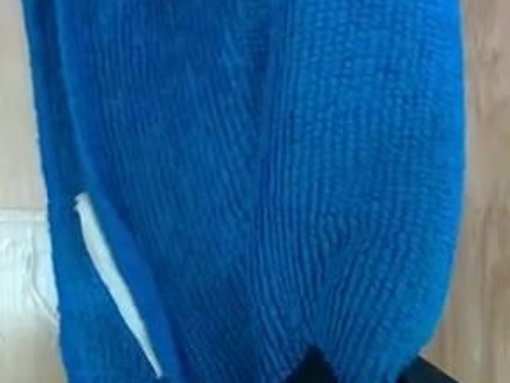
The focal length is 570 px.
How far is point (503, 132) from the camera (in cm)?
12.7
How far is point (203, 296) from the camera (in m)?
0.110
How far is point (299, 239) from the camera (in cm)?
10.1
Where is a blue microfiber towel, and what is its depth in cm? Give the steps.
Position in the image: (248, 74)
Opposite edges: (55, 269), (449, 269)
Span in pixels = 449 − 55 = 394 px
Real span ≈ 7.7 cm
Distance = focal length × real span ÷ span in pixels = 570 × 7.7 ÷ 394 = 11.1 cm
